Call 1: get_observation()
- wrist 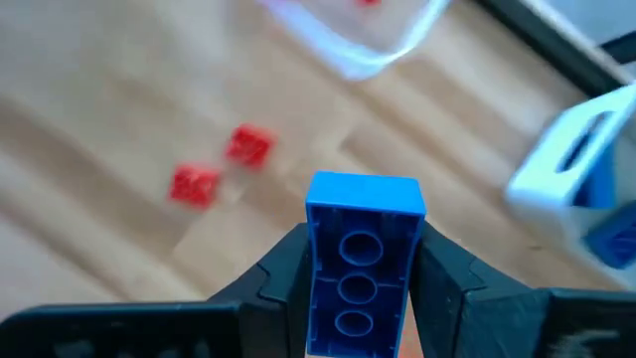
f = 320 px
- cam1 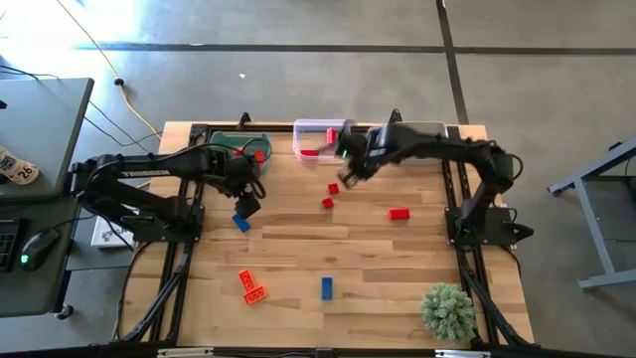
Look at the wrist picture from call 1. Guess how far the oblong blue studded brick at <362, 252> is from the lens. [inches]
3.6 inches
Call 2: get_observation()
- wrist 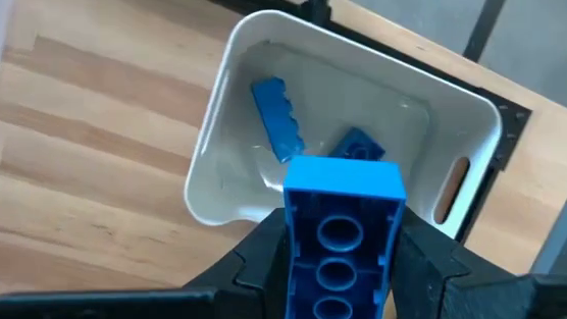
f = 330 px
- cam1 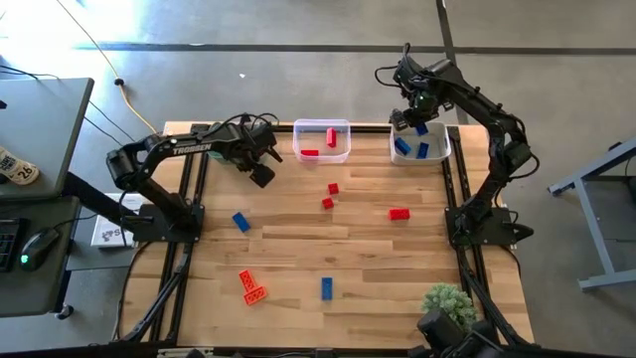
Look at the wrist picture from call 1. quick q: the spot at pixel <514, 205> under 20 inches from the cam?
yes
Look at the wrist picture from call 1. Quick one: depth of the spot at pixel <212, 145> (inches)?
11.1 inches
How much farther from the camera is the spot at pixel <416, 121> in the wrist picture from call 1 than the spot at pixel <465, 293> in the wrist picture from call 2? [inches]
9.7 inches
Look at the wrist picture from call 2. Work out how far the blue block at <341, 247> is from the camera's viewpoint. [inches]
3.5 inches
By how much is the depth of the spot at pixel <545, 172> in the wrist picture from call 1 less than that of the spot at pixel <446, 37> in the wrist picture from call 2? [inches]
33.7 inches
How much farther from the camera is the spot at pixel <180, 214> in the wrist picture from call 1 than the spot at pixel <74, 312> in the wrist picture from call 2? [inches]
9.6 inches
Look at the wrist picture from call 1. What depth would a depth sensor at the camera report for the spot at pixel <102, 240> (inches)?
10.8 inches
